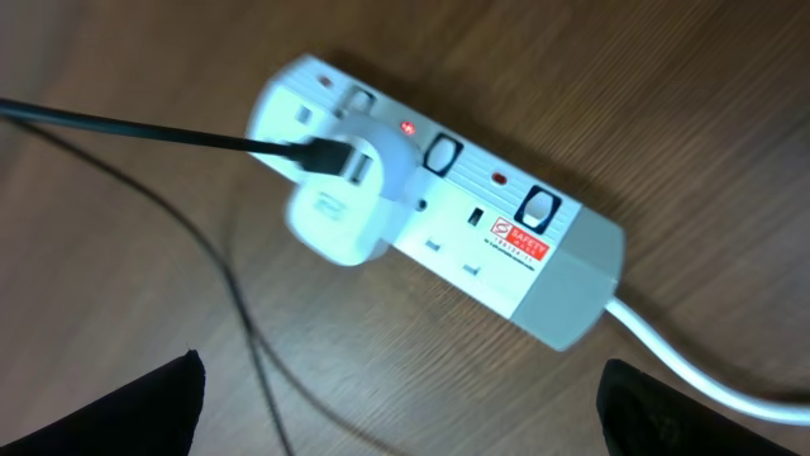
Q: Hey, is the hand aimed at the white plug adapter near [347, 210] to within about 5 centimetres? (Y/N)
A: Y.
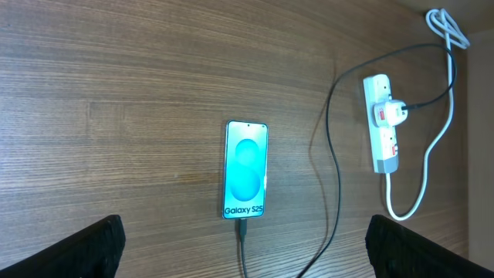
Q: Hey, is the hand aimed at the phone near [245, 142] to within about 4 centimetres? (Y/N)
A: N.
